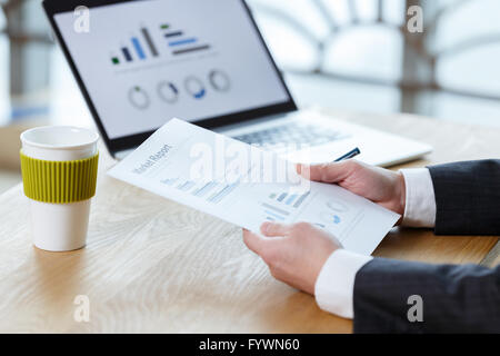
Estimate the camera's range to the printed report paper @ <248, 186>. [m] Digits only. 1.125
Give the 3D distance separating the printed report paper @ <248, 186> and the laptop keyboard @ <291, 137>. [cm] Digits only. 35.8
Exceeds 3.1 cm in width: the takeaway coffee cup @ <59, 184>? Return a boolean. True
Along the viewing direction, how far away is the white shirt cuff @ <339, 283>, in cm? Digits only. 101.9
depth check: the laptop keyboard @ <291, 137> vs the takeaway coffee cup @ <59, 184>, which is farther laptop keyboard
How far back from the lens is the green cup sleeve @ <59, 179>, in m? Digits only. 1.069
